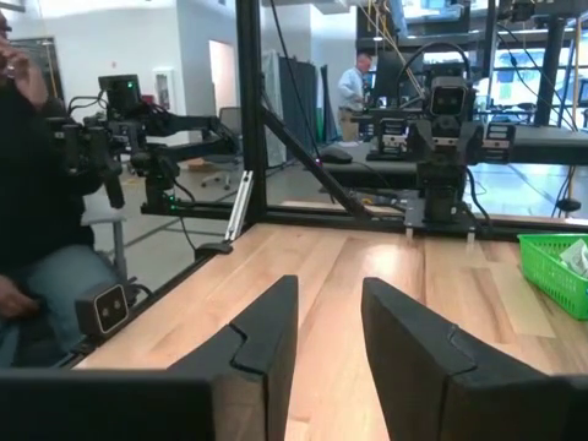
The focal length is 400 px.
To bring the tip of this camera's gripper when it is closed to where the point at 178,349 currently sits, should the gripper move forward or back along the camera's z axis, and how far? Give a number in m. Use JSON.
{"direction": "forward", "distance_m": 0.299}

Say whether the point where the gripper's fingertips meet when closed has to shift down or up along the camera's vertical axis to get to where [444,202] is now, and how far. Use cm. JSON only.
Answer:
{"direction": "up", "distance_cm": 5.1}

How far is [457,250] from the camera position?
25.88 inches

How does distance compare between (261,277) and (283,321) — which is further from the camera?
(261,277)

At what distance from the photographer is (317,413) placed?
0.320 m

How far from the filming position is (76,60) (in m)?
4.592

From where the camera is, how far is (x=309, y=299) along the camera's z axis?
0.508m

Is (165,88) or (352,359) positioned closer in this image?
(352,359)

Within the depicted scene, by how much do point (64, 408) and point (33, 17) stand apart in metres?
5.784

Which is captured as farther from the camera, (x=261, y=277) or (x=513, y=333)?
(x=261, y=277)

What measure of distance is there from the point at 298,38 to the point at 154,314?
4.214 meters

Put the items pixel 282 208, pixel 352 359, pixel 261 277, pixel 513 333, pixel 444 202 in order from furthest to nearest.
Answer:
1. pixel 282 208
2. pixel 444 202
3. pixel 261 277
4. pixel 513 333
5. pixel 352 359

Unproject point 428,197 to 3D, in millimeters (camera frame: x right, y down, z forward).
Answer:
(245, -41, 723)

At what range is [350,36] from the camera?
396.8cm

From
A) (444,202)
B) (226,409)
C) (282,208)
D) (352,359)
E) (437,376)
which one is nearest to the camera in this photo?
(226,409)

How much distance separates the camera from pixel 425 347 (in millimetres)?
66

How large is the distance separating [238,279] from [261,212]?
27.1 cm

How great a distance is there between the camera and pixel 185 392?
34 mm

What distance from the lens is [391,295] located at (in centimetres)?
9.0

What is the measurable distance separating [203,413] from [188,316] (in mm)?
461

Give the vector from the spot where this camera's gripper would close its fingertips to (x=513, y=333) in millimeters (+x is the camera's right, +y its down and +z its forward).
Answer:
(227, 104, 316)

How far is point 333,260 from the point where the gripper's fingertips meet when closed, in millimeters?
522

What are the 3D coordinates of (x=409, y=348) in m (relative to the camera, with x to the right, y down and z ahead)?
(0.021, 0.023, 0.072)

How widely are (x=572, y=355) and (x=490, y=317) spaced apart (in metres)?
0.087

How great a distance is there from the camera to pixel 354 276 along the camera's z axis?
1.873ft

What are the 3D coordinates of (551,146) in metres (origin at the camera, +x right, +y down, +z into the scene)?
(0.656, -0.188, 0.993)

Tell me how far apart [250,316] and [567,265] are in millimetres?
549
